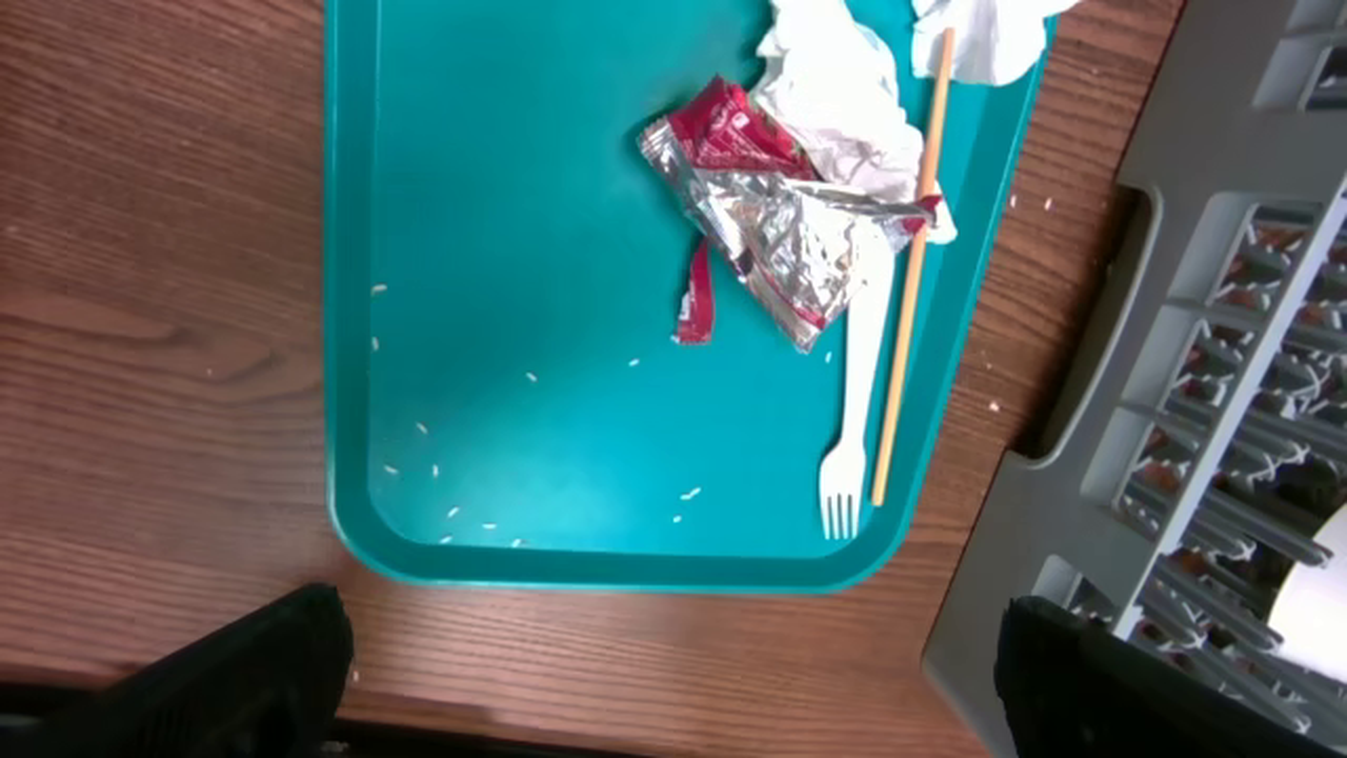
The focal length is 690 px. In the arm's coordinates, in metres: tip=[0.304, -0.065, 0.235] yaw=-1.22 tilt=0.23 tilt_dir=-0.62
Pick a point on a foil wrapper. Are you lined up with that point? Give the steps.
Foil wrapper: at (802, 232)
Where the gripper would land: (575, 290)
Offset right in the picture: about 0.094 m
Offset up in the picture: about 0.030 m
Picture right, in the arm's axes = (cos(yaw), sin(yaw)) = (cos(-1.22), sin(-1.22)) = (0.344, -0.939)
Picture up, in the arm's axes = (-sin(yaw), cos(yaw)) = (0.939, 0.344)
Move = offset right * picture right + offset up * picture up = 0.094 * (0.344, -0.939) + 0.030 * (0.939, 0.344) = (0.061, -0.078) m
Goal = tip + move = (0.304, -0.065) + (0.061, -0.078) = (0.365, -0.143) m
Distance to move = sqrt(0.061^2 + (-0.078)^2) = 0.099 m
Lined up (within 0.02 m)? 0.099 >= 0.02, so no
